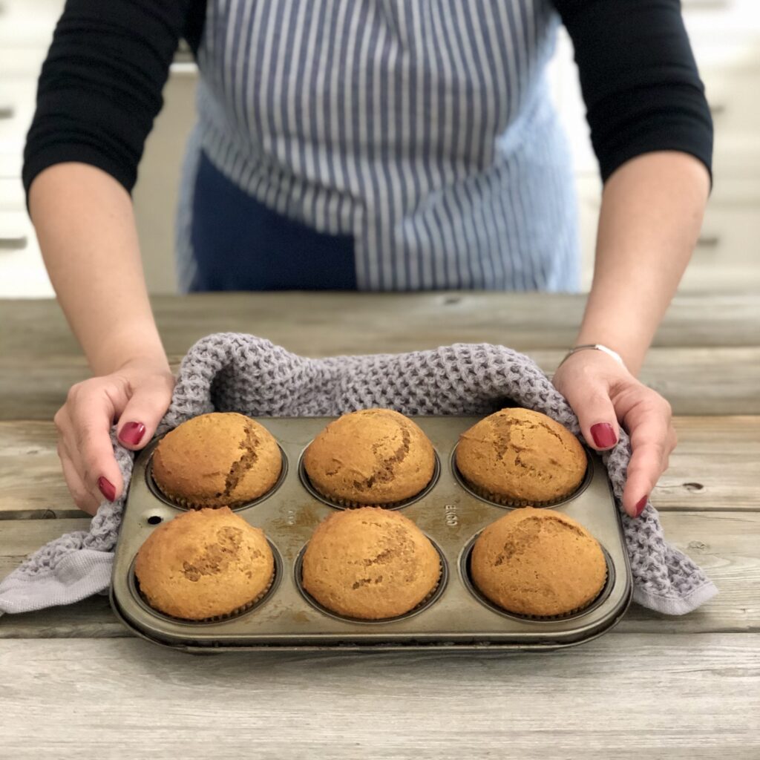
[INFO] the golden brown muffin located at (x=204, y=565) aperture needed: 0.074 metres
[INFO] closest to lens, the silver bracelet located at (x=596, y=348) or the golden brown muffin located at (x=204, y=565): the golden brown muffin
